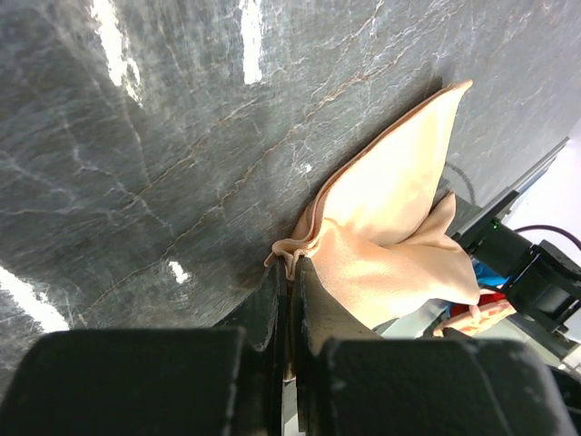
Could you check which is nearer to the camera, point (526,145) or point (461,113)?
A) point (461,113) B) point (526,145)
A
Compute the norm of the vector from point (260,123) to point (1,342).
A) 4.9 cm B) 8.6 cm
B
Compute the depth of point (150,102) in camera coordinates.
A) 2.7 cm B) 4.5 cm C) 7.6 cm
C
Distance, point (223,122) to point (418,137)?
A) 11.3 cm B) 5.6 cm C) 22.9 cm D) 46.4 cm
A
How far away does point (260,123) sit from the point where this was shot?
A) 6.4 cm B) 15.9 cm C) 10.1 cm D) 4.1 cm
C
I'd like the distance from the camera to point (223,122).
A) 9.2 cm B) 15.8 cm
A
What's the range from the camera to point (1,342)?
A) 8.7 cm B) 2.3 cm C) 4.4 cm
A
